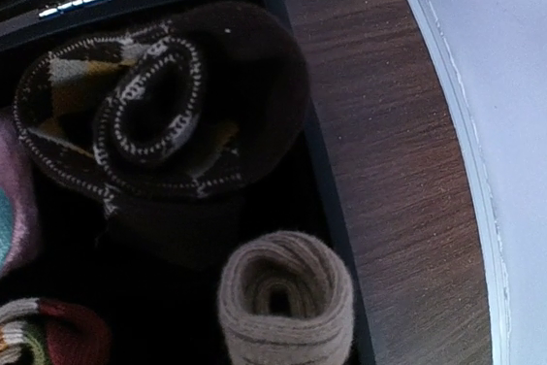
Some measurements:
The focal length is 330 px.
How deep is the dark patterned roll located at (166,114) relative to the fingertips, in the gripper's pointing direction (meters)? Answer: 0.008 m
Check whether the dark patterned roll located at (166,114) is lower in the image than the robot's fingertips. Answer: no
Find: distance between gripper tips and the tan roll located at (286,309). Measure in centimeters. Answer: 2.3 cm
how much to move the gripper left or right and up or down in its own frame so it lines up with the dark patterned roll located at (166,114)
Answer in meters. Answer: left 0.027 m, then up 0.065 m
